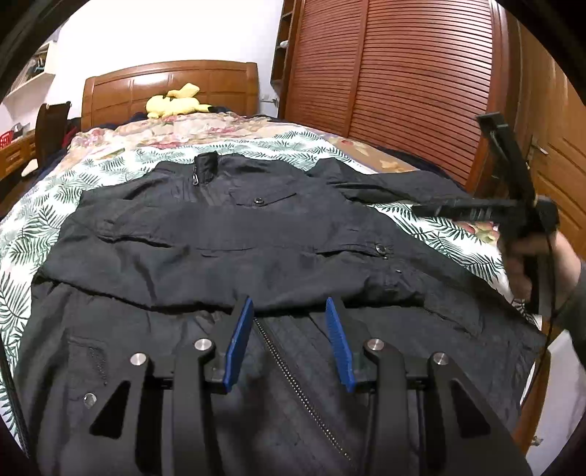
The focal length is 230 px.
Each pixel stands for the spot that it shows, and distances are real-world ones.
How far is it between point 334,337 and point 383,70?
43.22 inches

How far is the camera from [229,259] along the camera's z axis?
219 mm

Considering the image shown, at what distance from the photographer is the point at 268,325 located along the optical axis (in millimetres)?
169

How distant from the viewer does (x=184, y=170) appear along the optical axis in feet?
1.36

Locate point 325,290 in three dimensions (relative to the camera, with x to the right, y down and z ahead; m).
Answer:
(0.029, 0.040, 0.189)

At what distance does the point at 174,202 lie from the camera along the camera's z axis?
0.32 metres

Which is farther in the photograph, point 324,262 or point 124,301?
point 324,262

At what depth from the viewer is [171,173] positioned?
1.324 feet

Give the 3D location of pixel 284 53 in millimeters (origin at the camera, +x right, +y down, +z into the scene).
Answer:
(-62, -1618, 1400)

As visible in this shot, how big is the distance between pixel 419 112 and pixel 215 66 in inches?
60.07

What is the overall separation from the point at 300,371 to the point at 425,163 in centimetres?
76.4

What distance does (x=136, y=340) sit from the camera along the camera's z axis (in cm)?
13.4

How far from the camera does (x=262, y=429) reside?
0.10 metres

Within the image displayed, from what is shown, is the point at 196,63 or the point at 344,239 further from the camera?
the point at 196,63

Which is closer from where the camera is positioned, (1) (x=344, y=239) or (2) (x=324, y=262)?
(2) (x=324, y=262)

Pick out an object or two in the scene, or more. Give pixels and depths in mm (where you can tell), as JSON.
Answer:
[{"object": "wooden headboard", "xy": [171, 84], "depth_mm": 1164}, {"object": "black jacket", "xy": [256, 249], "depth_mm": 243}, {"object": "leaf-print cover", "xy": [44, 205]}]

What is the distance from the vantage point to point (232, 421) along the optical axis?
98 millimetres

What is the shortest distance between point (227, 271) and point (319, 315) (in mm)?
92
